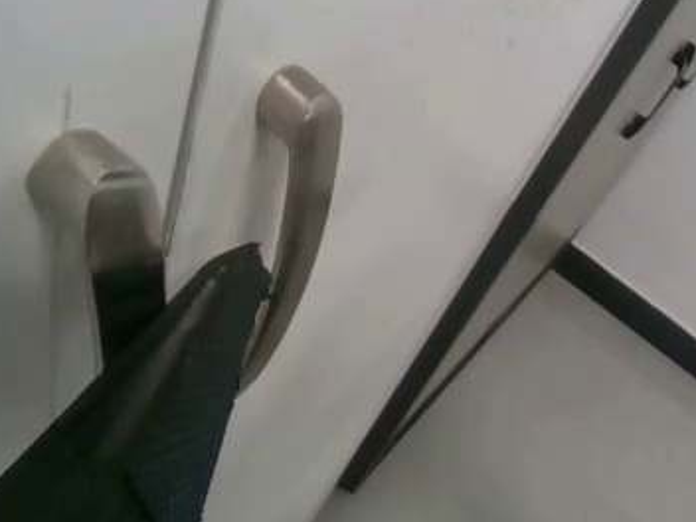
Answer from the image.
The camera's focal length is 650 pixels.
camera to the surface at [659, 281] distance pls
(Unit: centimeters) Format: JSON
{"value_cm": 102.7}
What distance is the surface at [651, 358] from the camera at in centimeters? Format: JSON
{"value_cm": 111.2}
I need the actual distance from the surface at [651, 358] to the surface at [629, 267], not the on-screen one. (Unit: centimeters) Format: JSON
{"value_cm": 19.5}
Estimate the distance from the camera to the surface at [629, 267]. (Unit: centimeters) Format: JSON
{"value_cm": 105.1}
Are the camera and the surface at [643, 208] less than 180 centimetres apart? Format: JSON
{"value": true}
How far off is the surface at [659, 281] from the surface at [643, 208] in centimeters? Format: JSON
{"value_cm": 13.2}
